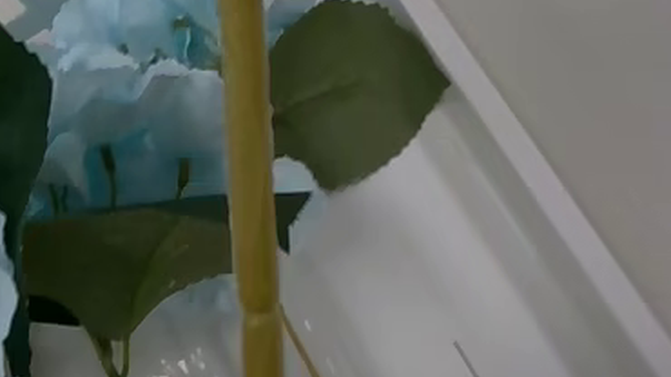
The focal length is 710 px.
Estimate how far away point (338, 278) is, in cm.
32.8
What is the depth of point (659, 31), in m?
0.331
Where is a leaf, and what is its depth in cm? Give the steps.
Position in the image: (340, 91)
Opposite edges: (280, 40), (405, 142)
Span in the image = sqrt((405 - 280)**2 + (142 - 40)**2) = 161 px
Real span ~ 7.5 cm
Distance = focal length * real span / span in the image = 710 * 7.5 / 161 = 33.1 cm
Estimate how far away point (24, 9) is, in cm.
31.3
